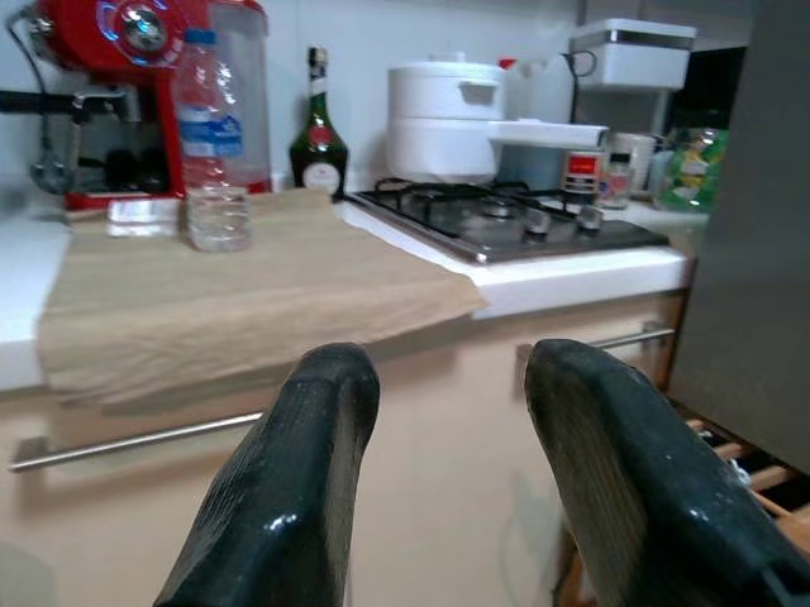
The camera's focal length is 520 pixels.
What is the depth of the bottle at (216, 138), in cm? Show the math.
True span: about 6.2 cm
Endpoints: (181, 143), (240, 136)
Apparent span = sqrt((240 - 181)^2 + (143 - 136)^2) = 59 px
Distance from the camera = focal length * true span / apparent span = 520 * 6.2 / 59 = 54.6 cm
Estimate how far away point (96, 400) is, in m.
0.373
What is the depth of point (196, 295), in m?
0.434
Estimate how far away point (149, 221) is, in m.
0.626
